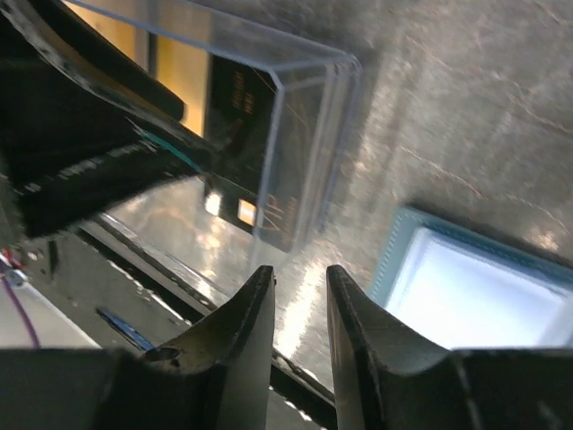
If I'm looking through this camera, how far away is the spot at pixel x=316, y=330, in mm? About 244 mm
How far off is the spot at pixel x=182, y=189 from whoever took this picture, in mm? About 265 mm
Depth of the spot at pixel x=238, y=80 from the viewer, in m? About 0.197 m
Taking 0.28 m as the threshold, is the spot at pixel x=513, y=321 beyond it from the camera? No
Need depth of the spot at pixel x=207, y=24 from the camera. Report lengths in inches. About 7.7 in
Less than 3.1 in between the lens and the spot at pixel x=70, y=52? No
